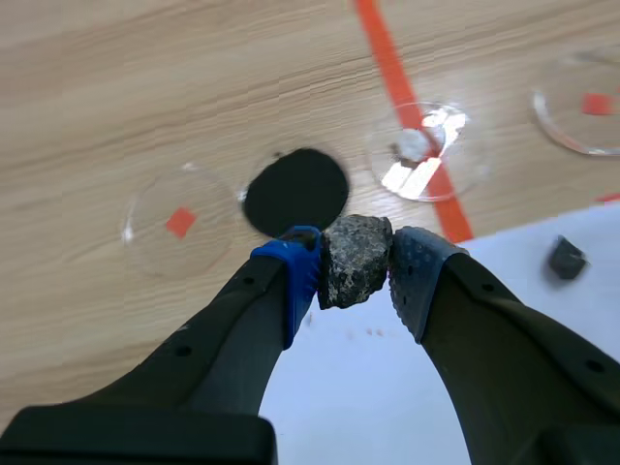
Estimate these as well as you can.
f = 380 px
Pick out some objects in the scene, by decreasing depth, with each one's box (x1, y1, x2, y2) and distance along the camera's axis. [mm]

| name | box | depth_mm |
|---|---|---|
| clear glass dish | [533, 46, 620, 156] | 303 |
| clear glass dish | [121, 164, 236, 277] | 296 |
| clear glass dish | [366, 102, 488, 202] | 294 |
| black round disc | [243, 148, 349, 237] | 293 |
| small white stone | [397, 129, 431, 163] | 287 |
| white paper sheet | [261, 204, 620, 465] | 249 |

